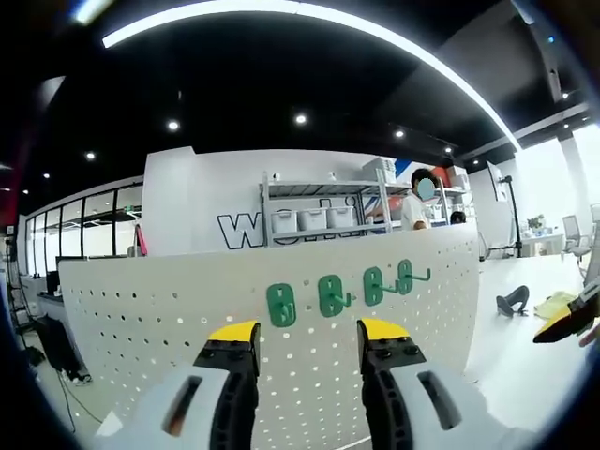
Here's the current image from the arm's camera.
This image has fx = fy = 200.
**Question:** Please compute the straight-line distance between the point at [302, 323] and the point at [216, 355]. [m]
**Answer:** 0.12 metres

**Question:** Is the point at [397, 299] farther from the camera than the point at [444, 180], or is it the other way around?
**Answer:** the point at [444, 180]

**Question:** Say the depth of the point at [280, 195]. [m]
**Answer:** 2.52 metres

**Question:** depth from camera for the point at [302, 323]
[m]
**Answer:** 0.18 metres

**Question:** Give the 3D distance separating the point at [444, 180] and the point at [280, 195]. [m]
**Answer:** 3.89 metres

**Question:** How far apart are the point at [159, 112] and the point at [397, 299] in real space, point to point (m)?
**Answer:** 2.89 metres

